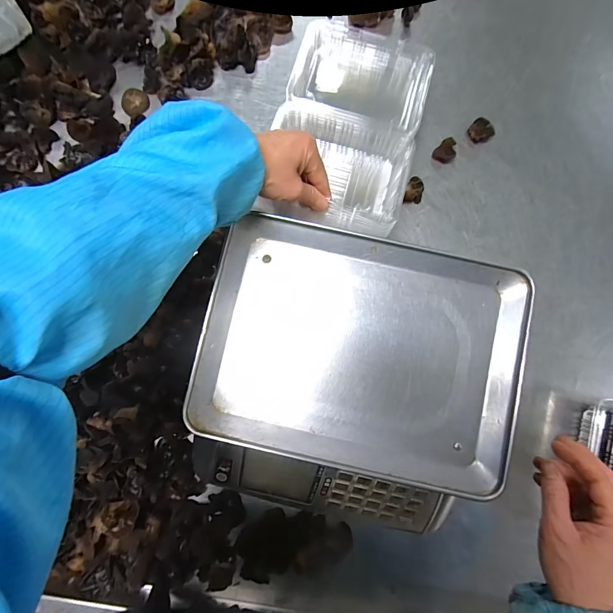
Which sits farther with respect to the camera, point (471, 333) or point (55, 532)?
point (471, 333)

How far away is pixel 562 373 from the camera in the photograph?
475 mm

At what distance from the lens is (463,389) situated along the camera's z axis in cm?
36.4

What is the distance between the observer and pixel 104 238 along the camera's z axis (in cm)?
21.6

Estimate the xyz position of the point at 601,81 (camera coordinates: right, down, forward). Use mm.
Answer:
(421, -320, 494)

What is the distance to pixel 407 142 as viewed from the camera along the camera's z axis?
0.417 metres

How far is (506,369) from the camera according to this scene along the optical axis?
1.173ft

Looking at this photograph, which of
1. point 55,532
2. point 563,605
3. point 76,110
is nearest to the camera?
point 55,532

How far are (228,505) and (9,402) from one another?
359 mm

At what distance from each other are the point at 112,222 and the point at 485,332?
359 mm

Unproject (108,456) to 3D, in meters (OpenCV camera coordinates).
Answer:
(-0.230, 0.175, 0.403)

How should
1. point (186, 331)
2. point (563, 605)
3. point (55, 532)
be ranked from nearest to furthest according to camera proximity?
point (55, 532), point (563, 605), point (186, 331)

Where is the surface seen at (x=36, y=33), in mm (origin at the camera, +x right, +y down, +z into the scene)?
(-357, -362, 459)

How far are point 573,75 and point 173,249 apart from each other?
604mm

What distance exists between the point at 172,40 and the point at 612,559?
0.731 meters

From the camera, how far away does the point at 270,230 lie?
1.240ft

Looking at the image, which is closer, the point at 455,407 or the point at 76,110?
the point at 455,407

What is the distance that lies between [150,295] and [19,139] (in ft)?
1.276

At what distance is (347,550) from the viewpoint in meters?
0.444

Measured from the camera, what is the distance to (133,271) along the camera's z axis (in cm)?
23.6

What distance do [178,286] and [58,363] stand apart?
0.802 ft

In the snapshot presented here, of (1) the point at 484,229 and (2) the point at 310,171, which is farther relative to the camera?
(1) the point at 484,229

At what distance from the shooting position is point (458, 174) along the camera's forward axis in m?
0.485
